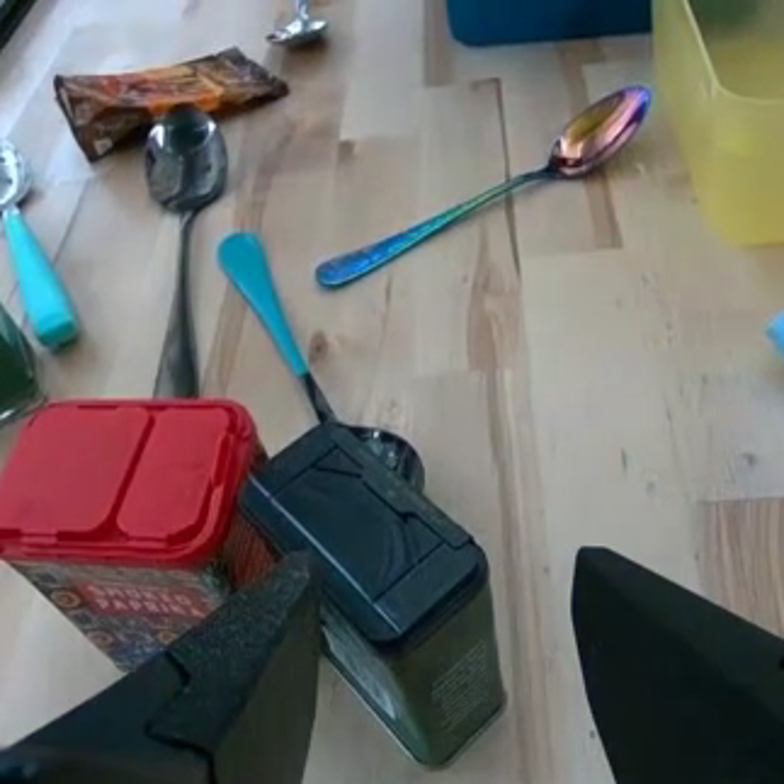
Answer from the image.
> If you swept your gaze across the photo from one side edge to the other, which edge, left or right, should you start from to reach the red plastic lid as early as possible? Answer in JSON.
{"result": "left"}
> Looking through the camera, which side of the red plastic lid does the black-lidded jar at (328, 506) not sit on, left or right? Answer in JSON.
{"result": "left"}
